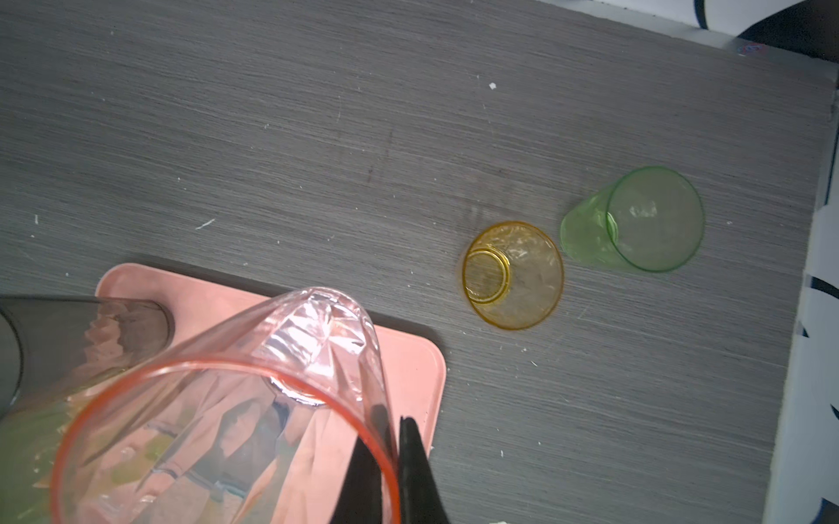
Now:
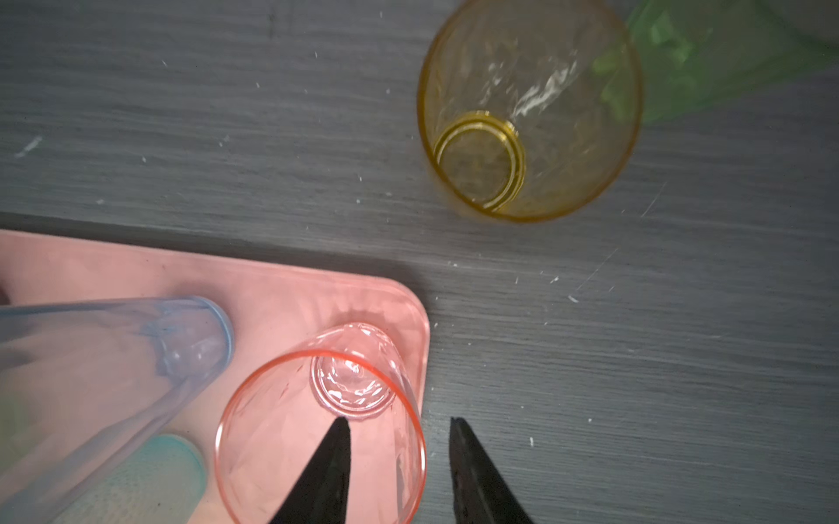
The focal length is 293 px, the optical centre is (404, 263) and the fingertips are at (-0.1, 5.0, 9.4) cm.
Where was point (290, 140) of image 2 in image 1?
[371, 243]
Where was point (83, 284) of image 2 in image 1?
[225, 315]
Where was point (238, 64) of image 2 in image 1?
[346, 194]
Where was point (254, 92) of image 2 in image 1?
[353, 212]
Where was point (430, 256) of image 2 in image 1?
[449, 325]
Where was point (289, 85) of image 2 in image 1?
[375, 211]
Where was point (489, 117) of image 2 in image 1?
[494, 250]
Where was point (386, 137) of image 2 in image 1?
[430, 250]
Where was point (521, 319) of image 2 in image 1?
[502, 372]
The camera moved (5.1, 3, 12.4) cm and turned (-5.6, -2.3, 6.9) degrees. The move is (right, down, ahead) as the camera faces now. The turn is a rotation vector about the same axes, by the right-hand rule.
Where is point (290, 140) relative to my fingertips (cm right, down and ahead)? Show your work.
Match in image 1: (371, 243)
Lens distortion: small
Without the rotation = (371, 243) rotated by (5.6, 2.3, -6.9) degrees = (379, 218)
Disparity in x = 379 - 290 = 89 px
Pixels from centre = 379 - 404 = -25 px
Depth = (focal length × move right - pixels from centre × move ahead) / disparity = (293 × 5.1 - (-25) × 12.4) / 89 = (1494.3 - (-310)) / 89 = 1804.3 / 89 = 20.3 cm
Right of the camera ≈ -7.8 cm
Down from the camera ≈ -8.0 cm
From the fingertips = (right, down, depth) - fingertips = (-7.8, -8.0, 20.3) - (-0.1, 5.0, 9.4) = (-7.7, -13.0, 10.9) cm
Between the fingers? no
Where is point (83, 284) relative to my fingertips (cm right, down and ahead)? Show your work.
Match in image 1: (225, 315)
Lens distortion: small
Without the rotation = (225, 315) rotated by (5.6, 2.3, -6.9) degrees = (249, 305)
Disparity in x = 249 - 83 = 166 px
Pixels from centre = 249 - 404 = -155 px
Depth = (focal length × move right - pixels from centre × move ahead) / disparity = (293 × 5.1 - (-155) × 12.4) / 166 = (1494.3 - (-1922)) / 166 = 3416.3 / 166 = 20.6 cm
Right of the camera ≈ -22.5 cm
Down from the camera ≈ 1.3 cm
From the fingertips = (right, down, depth) - fingertips = (-22.5, 1.3, 20.6) - (-0.1, 5.0, 9.4) = (-22.4, -3.7, 11.2) cm
Between the fingers? no
